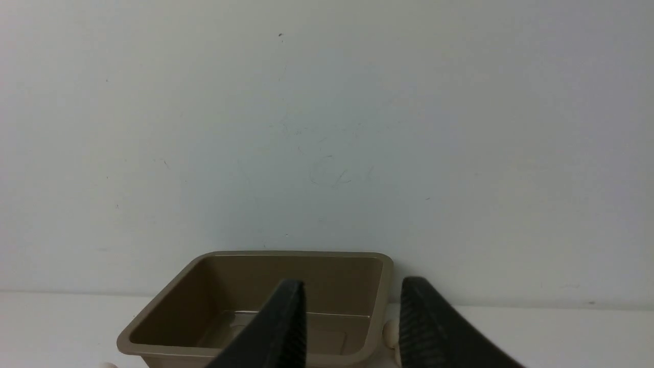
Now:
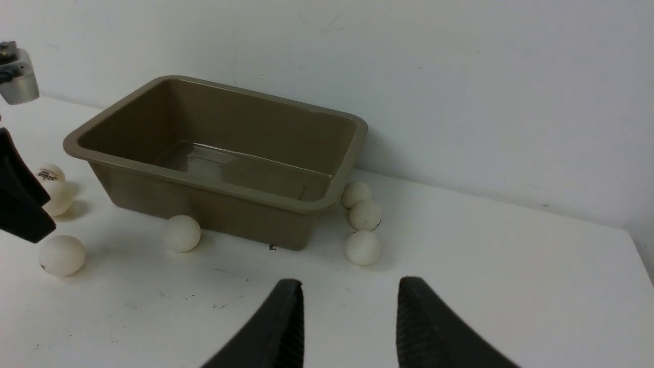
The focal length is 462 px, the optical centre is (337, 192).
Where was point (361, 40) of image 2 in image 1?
[369, 187]
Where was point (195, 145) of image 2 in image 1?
[236, 313]
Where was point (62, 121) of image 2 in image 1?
[114, 315]
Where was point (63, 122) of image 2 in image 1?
[115, 316]
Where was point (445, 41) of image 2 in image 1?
[444, 172]
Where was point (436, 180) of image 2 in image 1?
[474, 299]
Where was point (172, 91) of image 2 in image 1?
[210, 267]
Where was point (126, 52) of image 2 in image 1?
[165, 241]
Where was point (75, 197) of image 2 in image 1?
out of view
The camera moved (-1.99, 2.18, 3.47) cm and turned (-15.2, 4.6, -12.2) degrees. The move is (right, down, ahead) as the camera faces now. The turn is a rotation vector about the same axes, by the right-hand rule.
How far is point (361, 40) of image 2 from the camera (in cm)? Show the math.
In image 1: (369, 187)
Lens distortion: small
Corrected for the turn = (369, 187) rotated by (15.2, -4.6, 12.2) degrees = (346, 65)
Disparity in y = 65 - 40 = 25 px
Pixels from centre = 65 - 192 = -127 px
Depth = (focal length × move down - pixels from centre × move ahead) / disparity = (462 × 2.18 - (-127) × 3.47) / 25 = (1007.16 - (-440.69)) / 25 = 1447.85 / 25 = 57.9 cm
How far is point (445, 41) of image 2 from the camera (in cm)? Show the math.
In image 1: (444, 172)
Lens distortion: small
Corrected for the turn = (444, 172) rotated by (15.2, -4.6, 12.2) degrees = (424, 67)
Disparity in y = 67 - 41 = 26 px
Pixels from centre = 67 - 192 = -125 px
Depth = (focal length × move down - pixels from centre × move ahead) / disparity = (462 × 2.18 - (-125) × 3.47) / 26 = (1007.16 - (-433.75)) / 26 = 1440.91 / 26 = 55.4 cm
